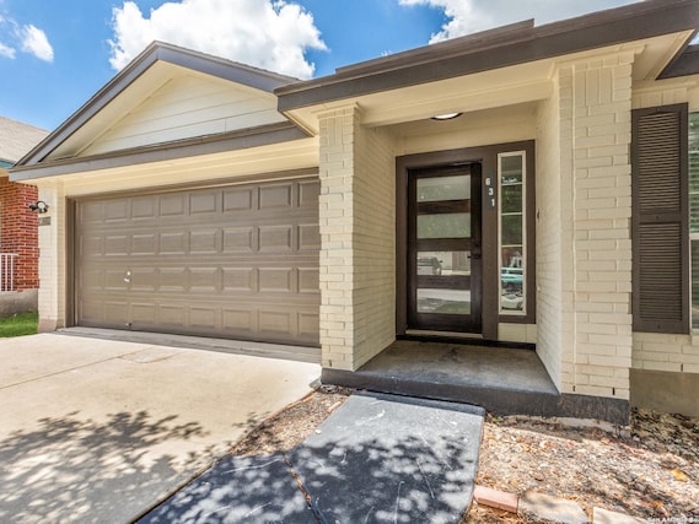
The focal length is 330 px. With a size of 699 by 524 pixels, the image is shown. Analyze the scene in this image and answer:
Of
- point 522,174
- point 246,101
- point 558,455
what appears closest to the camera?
point 558,455

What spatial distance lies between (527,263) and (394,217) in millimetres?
1701

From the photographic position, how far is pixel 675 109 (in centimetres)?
275

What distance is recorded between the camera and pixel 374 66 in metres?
2.93

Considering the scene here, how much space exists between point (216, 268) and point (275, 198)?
4.66 ft

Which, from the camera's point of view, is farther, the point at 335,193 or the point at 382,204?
the point at 382,204

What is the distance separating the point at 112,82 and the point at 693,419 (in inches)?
315

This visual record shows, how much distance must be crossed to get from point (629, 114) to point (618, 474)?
241 centimetres

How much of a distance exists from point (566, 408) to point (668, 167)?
7.22ft

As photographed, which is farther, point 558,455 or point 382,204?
point 382,204

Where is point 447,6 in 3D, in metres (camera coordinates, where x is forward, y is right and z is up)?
(5.50, 1.64, 4.25)

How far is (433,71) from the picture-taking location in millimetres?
2738

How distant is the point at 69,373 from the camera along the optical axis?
3.79 metres

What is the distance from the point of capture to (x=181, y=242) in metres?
5.35

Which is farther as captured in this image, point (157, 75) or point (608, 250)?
point (157, 75)

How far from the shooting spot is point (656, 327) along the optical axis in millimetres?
2773

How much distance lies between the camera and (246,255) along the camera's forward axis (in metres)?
4.87

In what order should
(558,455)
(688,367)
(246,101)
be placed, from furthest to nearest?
(246,101) > (688,367) > (558,455)

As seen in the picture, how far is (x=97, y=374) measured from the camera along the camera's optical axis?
373cm

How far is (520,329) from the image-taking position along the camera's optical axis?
12.7 ft

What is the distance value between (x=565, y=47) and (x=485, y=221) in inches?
78.0

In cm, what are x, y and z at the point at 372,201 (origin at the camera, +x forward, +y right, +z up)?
(374, 27, 68)

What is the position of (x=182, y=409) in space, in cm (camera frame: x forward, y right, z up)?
(286, -140, -124)
